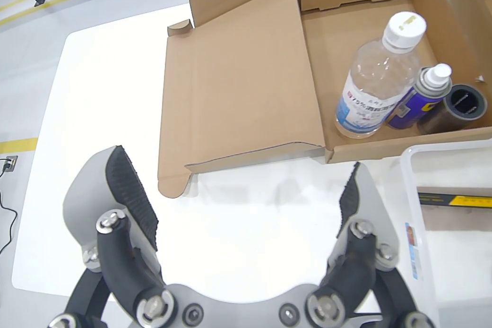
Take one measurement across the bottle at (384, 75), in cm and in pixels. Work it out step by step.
Physical size ≈ 6.3 cm
Edge pixels: (353, 62), (410, 87)
Apparent size = √((410 - 353)² + (87 - 62)²) = 62 px
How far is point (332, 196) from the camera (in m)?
0.330
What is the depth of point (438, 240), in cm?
28.6
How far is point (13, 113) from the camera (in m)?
1.603
